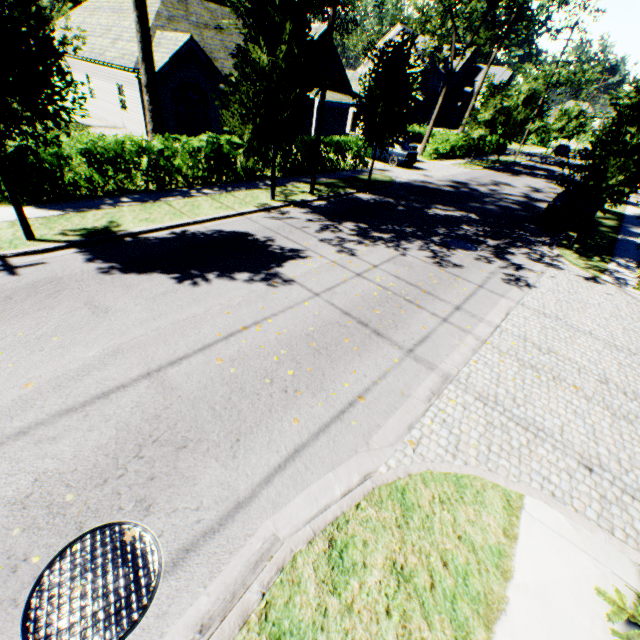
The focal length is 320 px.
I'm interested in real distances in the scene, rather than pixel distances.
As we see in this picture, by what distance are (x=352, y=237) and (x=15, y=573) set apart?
10782 millimetres

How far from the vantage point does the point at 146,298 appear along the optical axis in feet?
22.9

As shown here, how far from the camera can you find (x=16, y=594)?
9.93 ft

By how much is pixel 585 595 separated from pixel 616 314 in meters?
8.74

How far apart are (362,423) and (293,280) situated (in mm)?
4503

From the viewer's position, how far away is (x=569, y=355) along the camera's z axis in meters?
7.32

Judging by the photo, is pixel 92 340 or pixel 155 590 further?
pixel 92 340

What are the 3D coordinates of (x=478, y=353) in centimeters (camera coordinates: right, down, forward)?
(345, 73, 697)

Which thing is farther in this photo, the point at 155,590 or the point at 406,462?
the point at 406,462

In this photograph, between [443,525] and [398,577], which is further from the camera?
[443,525]

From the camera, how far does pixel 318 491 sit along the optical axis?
13.7 feet

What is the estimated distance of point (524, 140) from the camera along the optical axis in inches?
1499

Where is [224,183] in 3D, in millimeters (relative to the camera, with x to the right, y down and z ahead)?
(-4262, -6092, 14281)

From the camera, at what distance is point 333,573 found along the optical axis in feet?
11.2

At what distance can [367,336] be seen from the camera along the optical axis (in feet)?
22.8

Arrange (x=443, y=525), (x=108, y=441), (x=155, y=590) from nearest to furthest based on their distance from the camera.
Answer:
(x=155, y=590) < (x=443, y=525) < (x=108, y=441)

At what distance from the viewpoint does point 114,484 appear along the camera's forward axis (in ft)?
12.9

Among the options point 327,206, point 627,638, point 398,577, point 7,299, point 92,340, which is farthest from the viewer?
point 327,206

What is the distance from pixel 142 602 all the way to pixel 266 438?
209cm

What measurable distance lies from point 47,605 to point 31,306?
17.7 feet

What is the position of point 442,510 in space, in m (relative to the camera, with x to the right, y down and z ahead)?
(1.57, 2.45, 4.11)

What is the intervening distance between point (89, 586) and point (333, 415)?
3377mm

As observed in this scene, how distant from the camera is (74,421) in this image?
4492mm
